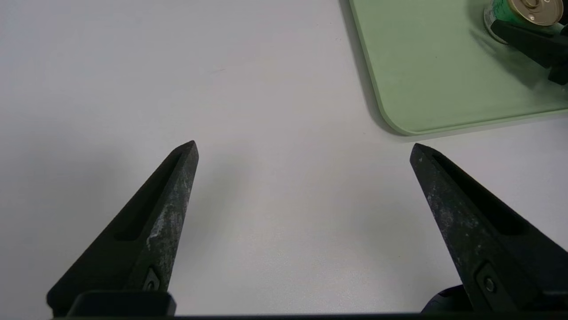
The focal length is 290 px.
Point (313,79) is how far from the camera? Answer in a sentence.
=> I'd say 282 mm.
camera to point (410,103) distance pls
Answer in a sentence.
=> That's 289 mm.
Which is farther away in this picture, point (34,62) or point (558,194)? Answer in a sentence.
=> Point (558,194) is the more distant one.
